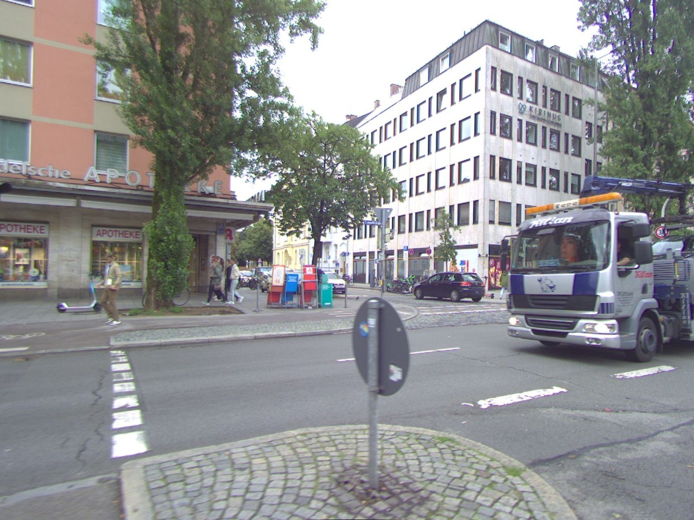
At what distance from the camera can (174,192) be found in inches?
532

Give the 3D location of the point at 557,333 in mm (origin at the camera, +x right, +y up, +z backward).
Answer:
(3967, -1327, -7956)

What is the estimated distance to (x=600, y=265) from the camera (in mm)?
7475

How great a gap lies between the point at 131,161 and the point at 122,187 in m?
2.21

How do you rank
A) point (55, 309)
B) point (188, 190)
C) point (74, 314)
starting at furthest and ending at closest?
point (188, 190) > point (55, 309) > point (74, 314)

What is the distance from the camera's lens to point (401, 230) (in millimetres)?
42382

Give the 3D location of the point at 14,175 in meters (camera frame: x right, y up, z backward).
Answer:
(-11.28, 2.75, -14.77)

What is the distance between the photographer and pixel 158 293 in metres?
13.7

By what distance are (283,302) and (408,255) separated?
27234 millimetres

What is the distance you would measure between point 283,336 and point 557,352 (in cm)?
567

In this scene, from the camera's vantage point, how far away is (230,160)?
14154mm

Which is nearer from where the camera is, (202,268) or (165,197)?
(165,197)

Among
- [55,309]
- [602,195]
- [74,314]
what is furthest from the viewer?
[55,309]

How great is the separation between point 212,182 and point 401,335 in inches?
460

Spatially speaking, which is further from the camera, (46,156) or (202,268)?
(202,268)

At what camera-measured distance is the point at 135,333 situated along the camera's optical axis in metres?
9.36

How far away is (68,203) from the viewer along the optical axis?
17.0m

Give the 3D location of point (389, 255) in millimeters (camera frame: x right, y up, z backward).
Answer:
(4480, 484, -44433)

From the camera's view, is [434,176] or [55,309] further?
[434,176]

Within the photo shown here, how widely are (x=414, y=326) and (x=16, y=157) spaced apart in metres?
16.0

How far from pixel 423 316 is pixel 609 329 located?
6844mm

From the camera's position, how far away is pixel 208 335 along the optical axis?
9348 mm

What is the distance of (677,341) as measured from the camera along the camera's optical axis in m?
9.30
